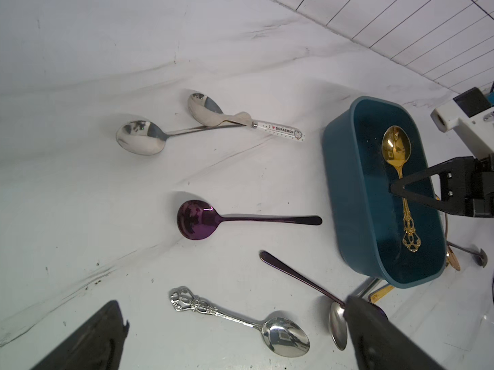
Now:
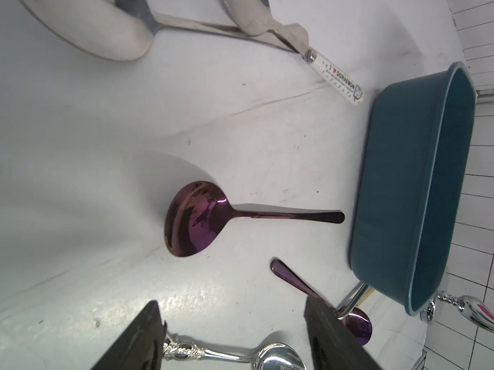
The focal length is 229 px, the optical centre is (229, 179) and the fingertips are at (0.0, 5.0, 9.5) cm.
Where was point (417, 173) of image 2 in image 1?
[355, 173]
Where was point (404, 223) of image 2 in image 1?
[359, 211]
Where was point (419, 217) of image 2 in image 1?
[364, 204]
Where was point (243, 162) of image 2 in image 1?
[223, 189]
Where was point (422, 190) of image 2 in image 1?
[359, 185]
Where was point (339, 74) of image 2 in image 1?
[278, 128]
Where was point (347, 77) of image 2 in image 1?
[286, 128]
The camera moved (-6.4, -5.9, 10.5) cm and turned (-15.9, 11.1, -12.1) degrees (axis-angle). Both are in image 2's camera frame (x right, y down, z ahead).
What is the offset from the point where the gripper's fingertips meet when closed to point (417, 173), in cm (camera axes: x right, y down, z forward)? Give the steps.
Same point in image 1: (355, 173)
Lens distortion: small
With the camera's turn undone = (355, 173) rotated by (15.9, -11.1, 12.1) degrees = (310, 132)
Shift in x = 310 - 417 = -107 px
Pixels from centre = 310 - 229 = 81 px
Depth = (focal length × move right - pixels from centre × move ahead) / shift = (229 × (-6.4) - 81 × 10.5) / (-107) = (-1465.6 - 850.5) / (-107) = -2316.1 / (-107) = 21.6 cm
Right of the camera = (x - centre x) × depth / focal length = (417 - 229) × 21.6 / 229 = 17.7 cm
Down from the camera = (y - centre y) × depth / focal length = (173 - 179) × 21.6 / 229 = -0.6 cm
From the fingertips = (right, down, depth) - fingertips = (17.7, -0.6, 21.6) - (0.0, 5.0, 9.5) = (17.7, -5.6, 12.1) cm
If I closed now, would that point be between the fingertips? no
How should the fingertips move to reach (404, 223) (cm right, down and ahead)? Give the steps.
Same point in image 1: (359, 211)
Lens distortion: small
With the camera's turn undone = (359, 211) rotated by (15.9, -11.1, 12.1) degrees = (302, 167)
Shift in x = 302 - 404 = -102 px
Pixels from centre = 302 - 229 = 73 px
Depth = (focal length × move right - pixels from centre × move ahead) / shift = (229 × (-6.4) - 73 × 10.5) / (-102) = (-1465.6 - 766.5) / (-102) = -2232.1 / (-102) = 21.9 cm
Right of the camera ≈ 16.7 cm
Down from the camera ≈ 4.0 cm
From the fingertips = (right, down, depth) - fingertips = (16.7, 4.0, 21.9) - (0.0, 5.0, 9.5) = (16.7, -1.0, 12.4) cm
If I closed now, would that point be between the fingertips? no
